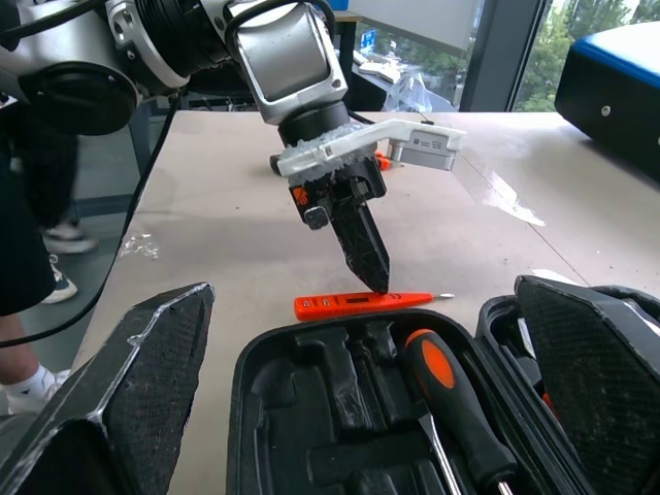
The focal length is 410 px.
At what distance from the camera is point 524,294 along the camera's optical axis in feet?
0.32

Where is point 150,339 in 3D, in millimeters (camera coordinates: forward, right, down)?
(69, -30, 16)

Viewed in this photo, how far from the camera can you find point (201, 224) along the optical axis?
1.206 feet

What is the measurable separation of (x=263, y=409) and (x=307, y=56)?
0.633ft

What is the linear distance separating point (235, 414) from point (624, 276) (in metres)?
0.34

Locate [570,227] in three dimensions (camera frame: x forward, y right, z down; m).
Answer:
(0.403, 0.246, -0.020)

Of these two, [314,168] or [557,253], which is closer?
[314,168]

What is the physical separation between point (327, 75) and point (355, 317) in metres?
0.14

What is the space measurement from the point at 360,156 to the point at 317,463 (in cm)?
16.4

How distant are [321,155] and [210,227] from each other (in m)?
0.17

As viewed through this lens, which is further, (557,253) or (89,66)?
(557,253)

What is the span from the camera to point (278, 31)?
22.3 centimetres

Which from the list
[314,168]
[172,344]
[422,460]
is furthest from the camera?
[314,168]

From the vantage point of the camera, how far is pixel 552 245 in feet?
1.23

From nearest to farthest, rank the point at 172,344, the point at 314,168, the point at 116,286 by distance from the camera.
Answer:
the point at 172,344, the point at 314,168, the point at 116,286

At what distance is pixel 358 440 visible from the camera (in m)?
0.20

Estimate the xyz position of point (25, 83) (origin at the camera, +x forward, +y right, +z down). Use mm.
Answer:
(243, -181, -100)

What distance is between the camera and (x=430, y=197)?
43.0 cm

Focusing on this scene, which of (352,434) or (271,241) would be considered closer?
(352,434)

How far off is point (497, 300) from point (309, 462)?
0.15 meters

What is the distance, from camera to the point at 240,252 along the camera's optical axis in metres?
0.33

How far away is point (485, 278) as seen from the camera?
0.33 meters

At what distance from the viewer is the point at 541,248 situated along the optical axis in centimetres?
37.1
